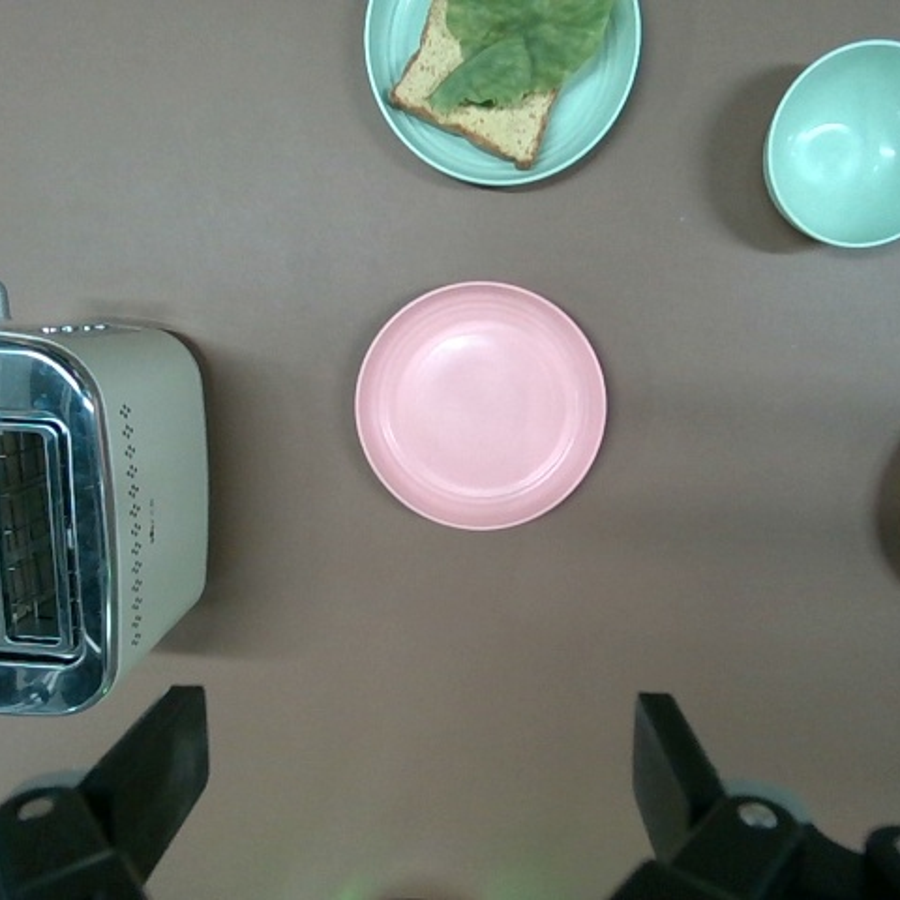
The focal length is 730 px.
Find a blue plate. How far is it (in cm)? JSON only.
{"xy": [593, 98], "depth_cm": 54.2}
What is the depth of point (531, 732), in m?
0.658
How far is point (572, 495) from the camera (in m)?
0.614
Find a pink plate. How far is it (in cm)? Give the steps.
Location: (480, 383)
Opposite edges: (357, 405), (604, 405)
Apparent span = 604 - 357 = 247 px
Real span ≈ 20.0 cm
Depth = focal length · real span / apparent span = 730 · 20.0 / 247 = 59.1 cm
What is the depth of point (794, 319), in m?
0.578
